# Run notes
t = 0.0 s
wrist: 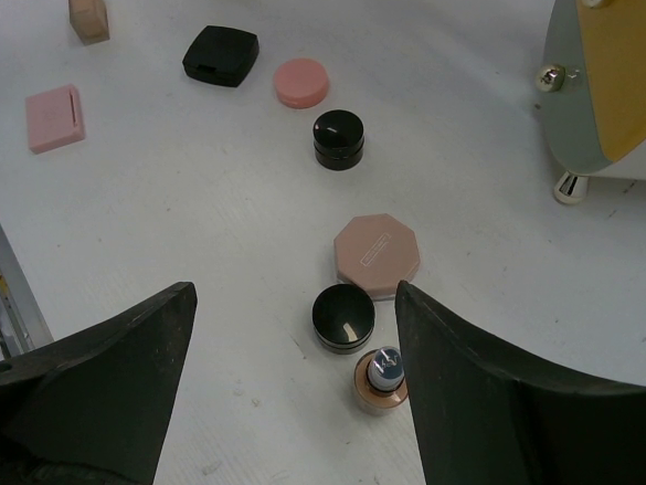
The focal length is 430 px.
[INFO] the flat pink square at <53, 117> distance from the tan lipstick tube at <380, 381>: 424mm
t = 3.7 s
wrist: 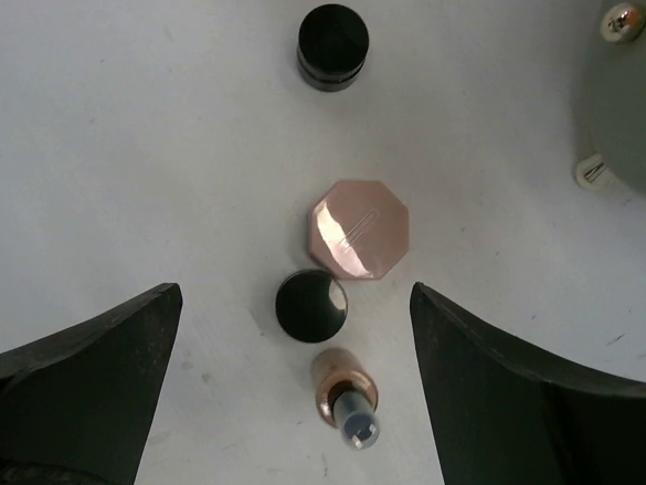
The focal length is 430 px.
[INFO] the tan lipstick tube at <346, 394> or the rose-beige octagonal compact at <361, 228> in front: The tan lipstick tube
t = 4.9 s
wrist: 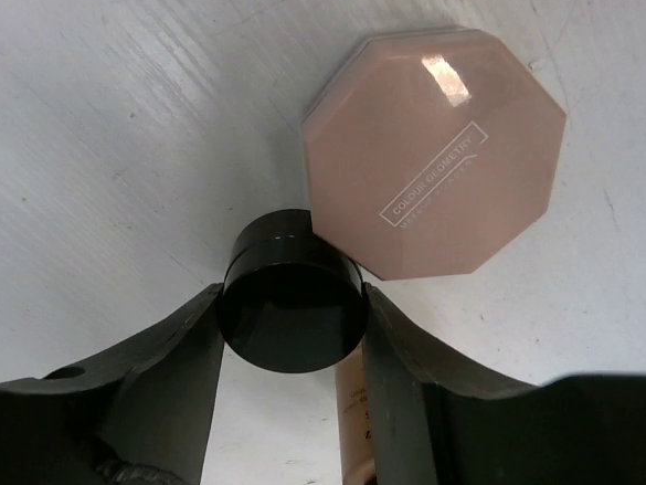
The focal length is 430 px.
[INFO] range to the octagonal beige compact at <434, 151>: 106mm
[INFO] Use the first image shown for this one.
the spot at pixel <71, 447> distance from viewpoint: 73mm
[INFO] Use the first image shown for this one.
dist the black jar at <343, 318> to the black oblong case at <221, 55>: 313mm
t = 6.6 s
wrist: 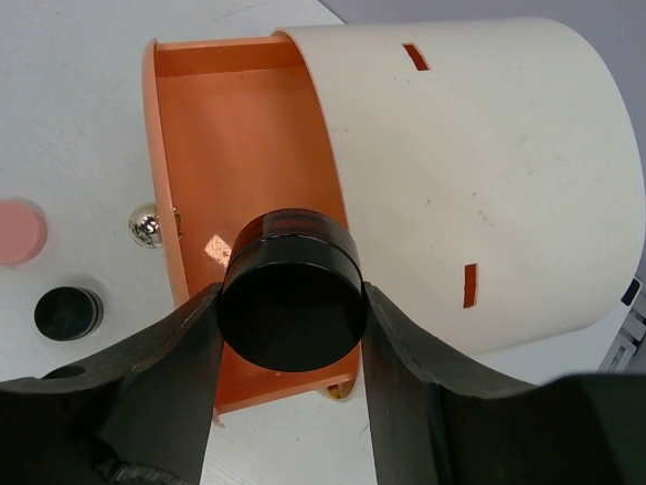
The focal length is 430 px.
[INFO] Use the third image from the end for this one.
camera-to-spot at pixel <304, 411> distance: 298mm
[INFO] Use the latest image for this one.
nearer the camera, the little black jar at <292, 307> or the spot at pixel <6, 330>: The little black jar at <292, 307>
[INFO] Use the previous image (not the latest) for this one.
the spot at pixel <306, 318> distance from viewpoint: 129mm
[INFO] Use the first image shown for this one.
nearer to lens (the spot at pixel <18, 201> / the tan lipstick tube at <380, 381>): The tan lipstick tube at <380, 381>
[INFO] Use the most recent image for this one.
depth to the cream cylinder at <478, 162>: 200mm
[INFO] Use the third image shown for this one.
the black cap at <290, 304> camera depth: 126mm
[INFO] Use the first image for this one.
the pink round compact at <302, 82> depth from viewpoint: 433mm
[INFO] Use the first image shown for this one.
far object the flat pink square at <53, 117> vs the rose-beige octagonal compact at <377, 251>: The flat pink square
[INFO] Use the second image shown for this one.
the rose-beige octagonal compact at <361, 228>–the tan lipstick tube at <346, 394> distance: 99mm
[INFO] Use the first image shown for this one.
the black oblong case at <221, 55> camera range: 451mm
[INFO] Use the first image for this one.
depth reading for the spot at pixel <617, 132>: 273mm
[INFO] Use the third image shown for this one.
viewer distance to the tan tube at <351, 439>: 147mm
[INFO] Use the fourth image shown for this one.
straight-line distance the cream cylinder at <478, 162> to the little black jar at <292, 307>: 119mm
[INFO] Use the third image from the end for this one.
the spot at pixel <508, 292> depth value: 311mm
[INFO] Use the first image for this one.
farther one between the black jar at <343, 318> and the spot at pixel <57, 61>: The spot at pixel <57, 61>
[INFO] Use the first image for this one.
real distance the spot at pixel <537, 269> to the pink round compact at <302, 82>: 278mm
